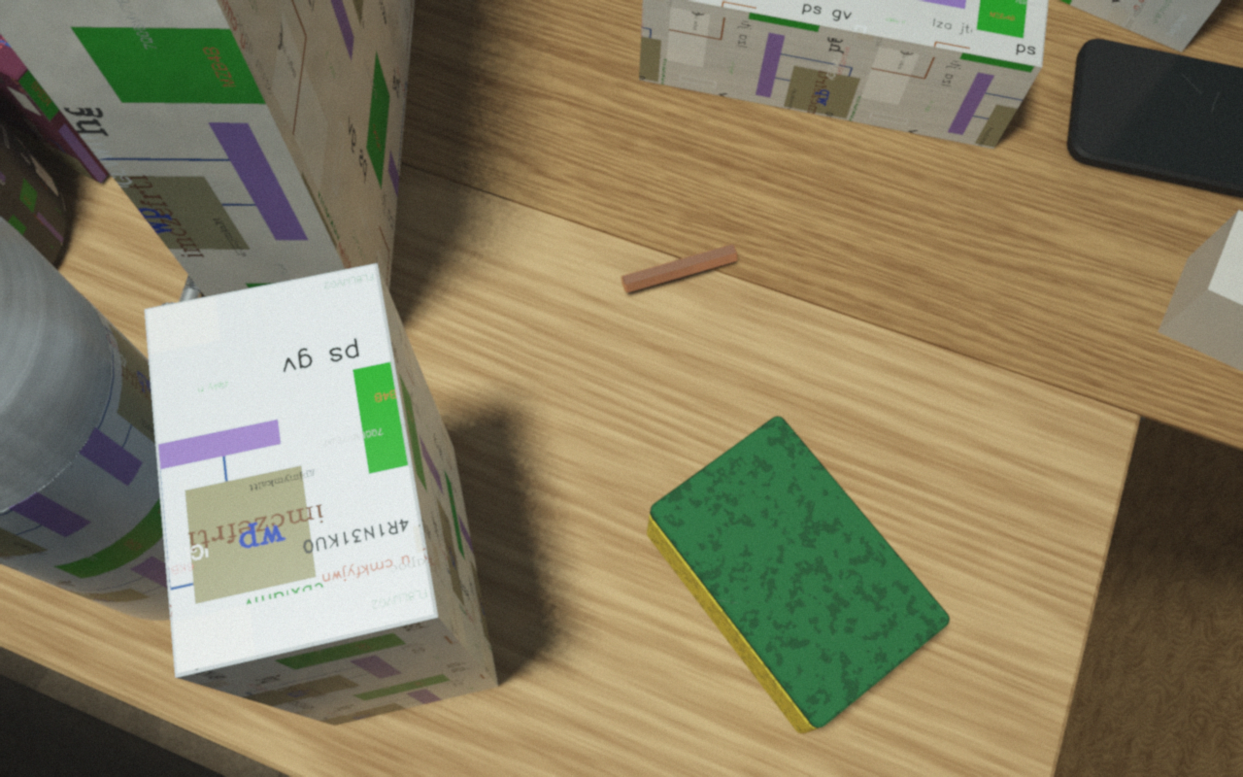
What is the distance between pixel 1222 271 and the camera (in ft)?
1.404

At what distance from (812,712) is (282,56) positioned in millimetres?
270

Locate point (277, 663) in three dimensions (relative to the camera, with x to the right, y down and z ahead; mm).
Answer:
(-85, 68, 265)

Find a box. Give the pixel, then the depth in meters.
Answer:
(311,503), 0.266 meters

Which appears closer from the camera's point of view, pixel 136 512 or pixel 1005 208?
pixel 136 512

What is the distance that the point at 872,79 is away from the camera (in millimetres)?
469

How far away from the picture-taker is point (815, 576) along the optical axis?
1.269 ft

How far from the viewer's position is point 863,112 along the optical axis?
0.491m

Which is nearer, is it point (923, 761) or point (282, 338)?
point (282, 338)

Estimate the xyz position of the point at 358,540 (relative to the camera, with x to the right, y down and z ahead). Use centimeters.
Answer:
(-6.4, 3.7, 26.3)

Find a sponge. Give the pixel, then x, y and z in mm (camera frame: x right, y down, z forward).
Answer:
(793, 574), at (62, 67, 387)

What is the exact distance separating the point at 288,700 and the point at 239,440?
0.094 meters

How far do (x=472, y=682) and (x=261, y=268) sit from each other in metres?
0.165

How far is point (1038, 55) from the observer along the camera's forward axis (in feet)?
1.448

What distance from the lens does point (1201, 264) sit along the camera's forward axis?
45.1cm

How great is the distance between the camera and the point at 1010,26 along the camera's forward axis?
1.465 ft

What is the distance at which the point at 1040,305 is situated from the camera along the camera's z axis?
0.467 m

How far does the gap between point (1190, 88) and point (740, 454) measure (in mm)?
290
